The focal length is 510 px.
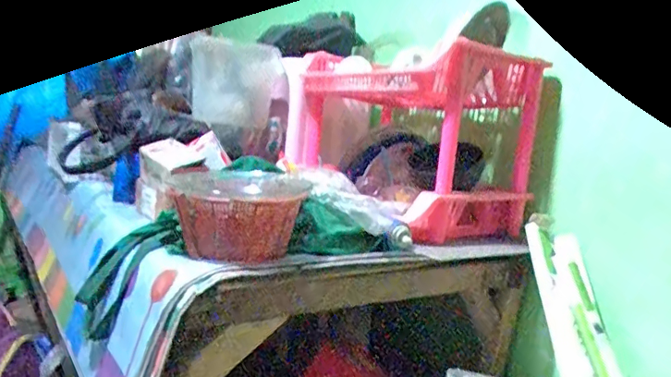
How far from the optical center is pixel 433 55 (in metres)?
0.848

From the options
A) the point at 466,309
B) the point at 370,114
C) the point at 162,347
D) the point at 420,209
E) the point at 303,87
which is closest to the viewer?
the point at 162,347

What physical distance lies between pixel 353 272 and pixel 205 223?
230 mm

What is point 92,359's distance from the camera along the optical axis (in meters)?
0.771

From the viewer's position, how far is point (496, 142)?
1.110 metres

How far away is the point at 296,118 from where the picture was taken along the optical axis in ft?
3.942

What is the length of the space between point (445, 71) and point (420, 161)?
218 millimetres

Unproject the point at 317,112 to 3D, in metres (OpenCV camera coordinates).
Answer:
(-0.042, -0.178, 1.201)

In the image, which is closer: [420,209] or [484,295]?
[420,209]

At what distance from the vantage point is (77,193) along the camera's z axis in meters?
1.198

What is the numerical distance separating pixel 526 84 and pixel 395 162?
0.958 feet

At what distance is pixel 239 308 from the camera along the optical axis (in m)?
0.679

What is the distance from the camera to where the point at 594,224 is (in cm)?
97.9

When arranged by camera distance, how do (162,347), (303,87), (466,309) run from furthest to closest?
(303,87) → (466,309) → (162,347)

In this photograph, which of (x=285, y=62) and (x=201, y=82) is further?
(x=285, y=62)

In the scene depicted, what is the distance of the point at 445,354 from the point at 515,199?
0.325 metres

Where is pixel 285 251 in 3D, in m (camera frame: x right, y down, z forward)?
(-0.077, 0.096, 0.781)

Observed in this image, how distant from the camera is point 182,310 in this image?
64.5 centimetres

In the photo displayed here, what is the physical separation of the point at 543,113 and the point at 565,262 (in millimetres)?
293

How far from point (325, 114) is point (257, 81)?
175 mm

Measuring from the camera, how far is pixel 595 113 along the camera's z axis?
98.0 cm

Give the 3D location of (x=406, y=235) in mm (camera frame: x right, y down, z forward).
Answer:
(115, 76, 838)

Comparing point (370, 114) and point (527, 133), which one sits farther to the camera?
point (370, 114)
